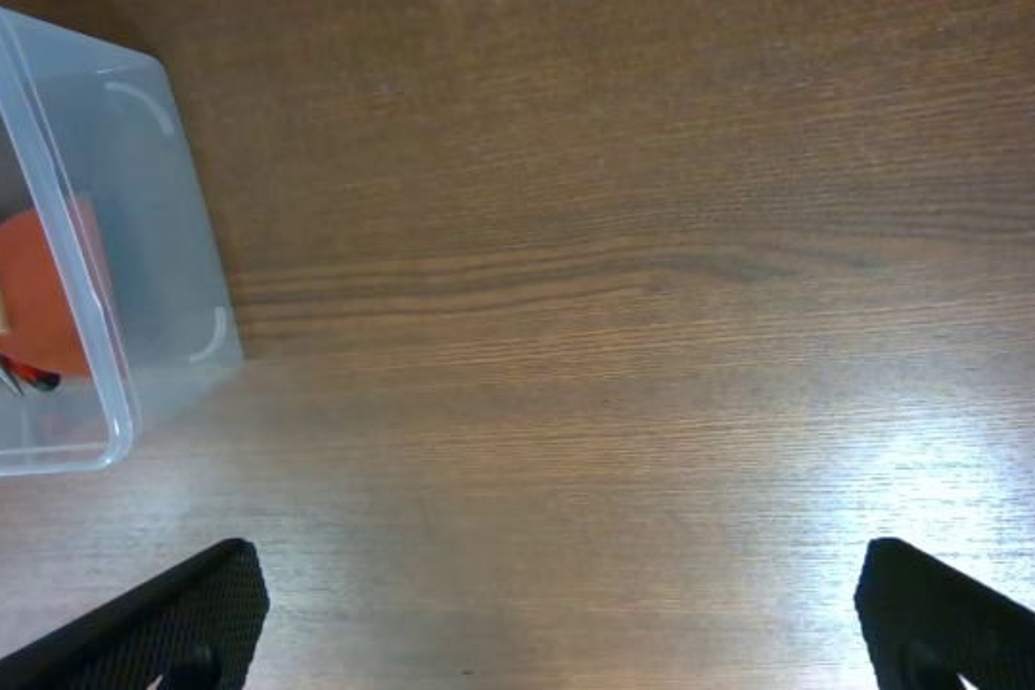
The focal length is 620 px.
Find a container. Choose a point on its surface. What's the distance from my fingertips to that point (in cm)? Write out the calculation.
Where the fingertips would meet: pixel (550, 571), depth ≈ 9.5 cm
Container: pixel (66, 140), depth ≈ 23.6 cm
Ahead = object depth - fingertip depth = 23.6 - 9.5 = 14.1 cm
Right of the fingertips ≈ -18.6 cm
Down from the fingertips ≈ -11.2 cm
Distance = √(ahead² + right² + down²) = √(14.1² + (-18.6)² + (-11.2)²) = 25.9 cm
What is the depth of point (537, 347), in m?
0.316
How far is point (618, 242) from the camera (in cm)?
29.5
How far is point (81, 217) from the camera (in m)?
0.237
